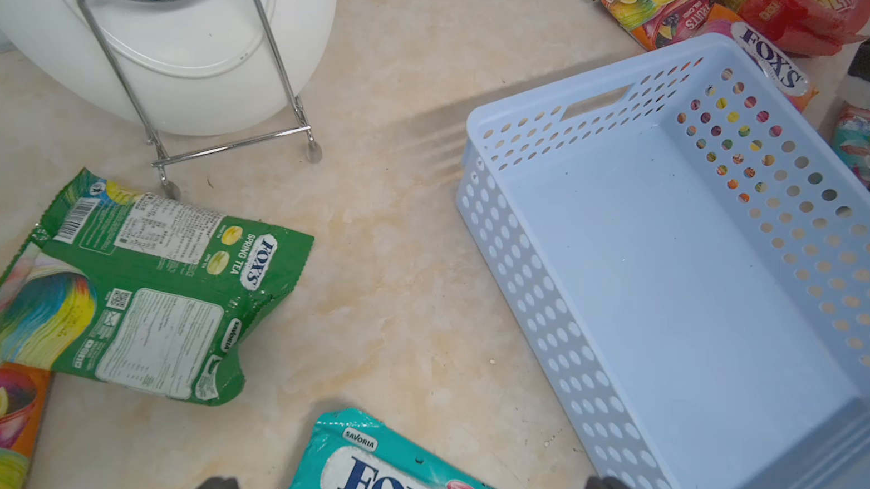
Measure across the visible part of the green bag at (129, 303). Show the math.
Physical span ≈ 12.2 cm
Edge pixels: (107, 381), (161, 197)
Span in pixels = sqrt((161 - 107)^2 + (381 - 197)^2) = 192 px
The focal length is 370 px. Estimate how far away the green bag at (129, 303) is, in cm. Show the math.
Distance from the camera = focal length * physical span / span in pixels = 370 * 12.2 / 192 = 23.5 cm
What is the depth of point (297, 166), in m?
0.309
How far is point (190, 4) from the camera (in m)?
0.208
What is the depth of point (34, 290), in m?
0.232
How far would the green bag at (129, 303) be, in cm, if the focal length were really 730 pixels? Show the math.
Distance from the camera = focal length * physical span / span in pixels = 730 * 12.2 / 192 = 46.4 cm
